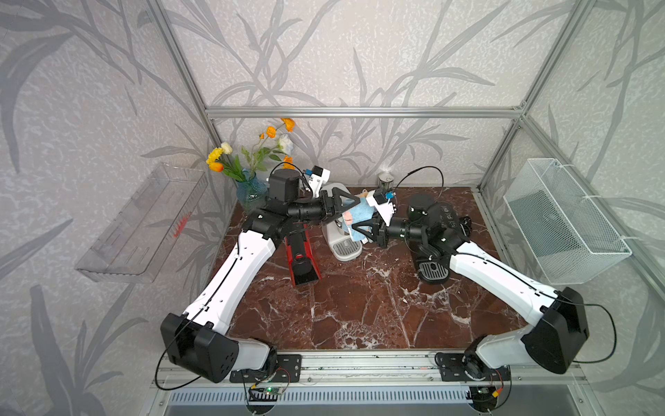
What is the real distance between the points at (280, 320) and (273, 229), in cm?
47.7
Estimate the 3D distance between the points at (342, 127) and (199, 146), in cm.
55.1
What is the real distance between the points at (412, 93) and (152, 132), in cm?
85.0
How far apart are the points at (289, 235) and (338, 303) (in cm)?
29.2
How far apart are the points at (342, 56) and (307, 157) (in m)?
0.446
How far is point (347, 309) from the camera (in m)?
0.868
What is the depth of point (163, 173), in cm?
78.2
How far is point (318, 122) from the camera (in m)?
1.018
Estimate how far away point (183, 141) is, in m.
0.875
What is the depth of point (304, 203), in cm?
60.6
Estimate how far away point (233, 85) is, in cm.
90.6
